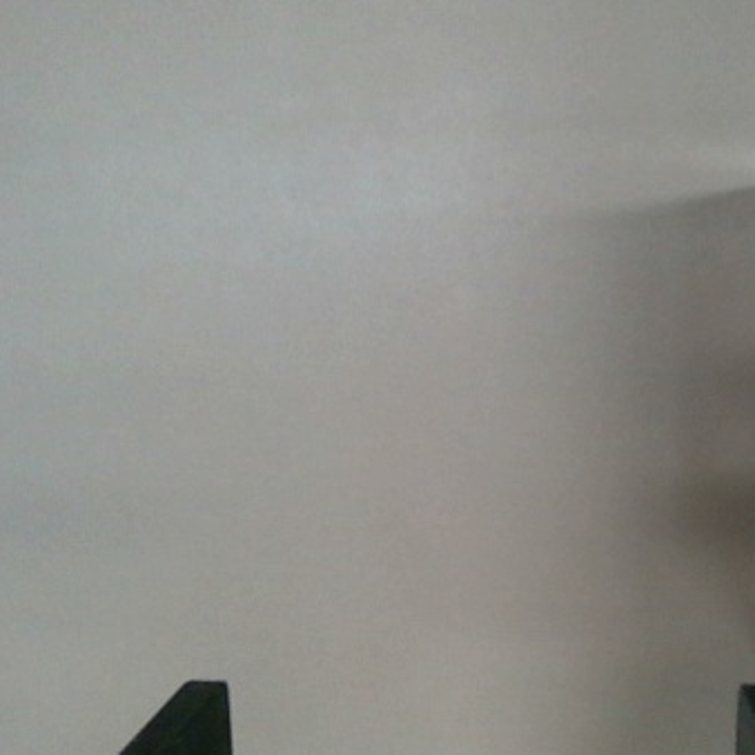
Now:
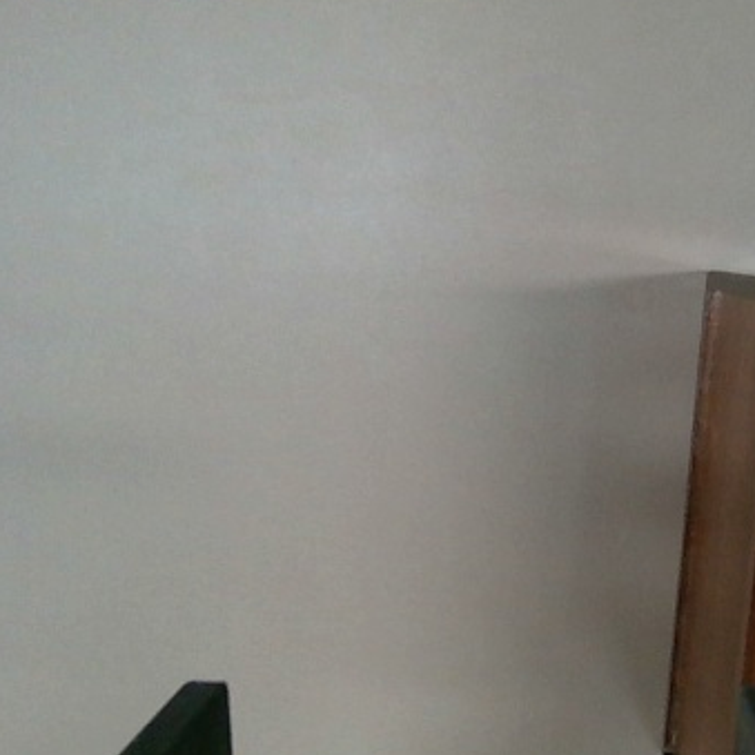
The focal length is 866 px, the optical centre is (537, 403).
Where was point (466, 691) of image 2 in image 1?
[573, 630]
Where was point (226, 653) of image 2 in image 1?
[329, 608]
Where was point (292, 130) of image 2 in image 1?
[366, 71]
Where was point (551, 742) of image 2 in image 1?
[663, 678]
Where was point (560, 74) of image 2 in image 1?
out of view
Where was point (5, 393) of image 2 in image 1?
[96, 360]
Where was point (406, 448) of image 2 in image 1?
[499, 385]
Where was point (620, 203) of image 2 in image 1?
[701, 118]
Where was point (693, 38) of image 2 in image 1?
out of view
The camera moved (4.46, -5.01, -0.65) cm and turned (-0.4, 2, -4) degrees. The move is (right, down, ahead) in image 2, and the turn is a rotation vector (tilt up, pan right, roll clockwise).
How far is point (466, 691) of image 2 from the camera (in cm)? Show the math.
In image 1: (573, 630)
Lens distortion: small
Corrected for the turn = (573, 630) rotated by (0.4, -2, 4) degrees = (527, 624)
Shift in y = 624 - 691 = -67 px
Pixels from centre = 624 - 403 = 221 px
Depth = (focal length * move down - pixels from centre * move ahead) / shift = (866 * (-5.01) - 221 * (-0.65)) / (-67) = (-4338.66 - (-143.65)) / (-67) = -4195.01 / (-67) = 62.6 cm
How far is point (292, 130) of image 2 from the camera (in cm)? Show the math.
In image 1: (366, 71)
Lens distortion: small
Corrected for the turn = (366, 71) rotated by (0.4, -2, 4) degrees = (358, 49)
Shift in y = 49 - 130 = -81 px
Pixels from centre = 49 - 403 = -354 px
Depth = (focal length * move down - pixels from centre * move ahead) / shift = (866 * (-5.01) - (-354) * (-0.65)) / (-81) = (-4338.66 - 230.1) / (-81) = -4568.76 / (-81) = 56.4 cm
